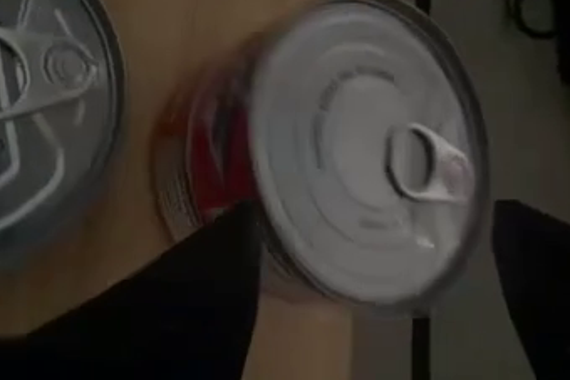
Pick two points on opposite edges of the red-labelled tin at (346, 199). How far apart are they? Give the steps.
Physical span: about 7.6 cm
Endpoints: (253, 39), (410, 310)
Apparent span = sqrt((410 - 253)^2 + (310 - 39)^2) = 313 px
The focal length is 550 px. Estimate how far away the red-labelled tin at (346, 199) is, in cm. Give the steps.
Depth = focal length * physical span / apparent span = 550 * 7.6 / 313 = 13.4 cm
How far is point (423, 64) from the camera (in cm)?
15.0
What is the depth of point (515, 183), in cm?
197.3
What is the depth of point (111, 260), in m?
0.16
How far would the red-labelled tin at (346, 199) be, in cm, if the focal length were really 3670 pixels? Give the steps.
Depth = focal length * physical span / apparent span = 3670 * 7.6 / 313 = 89.1 cm
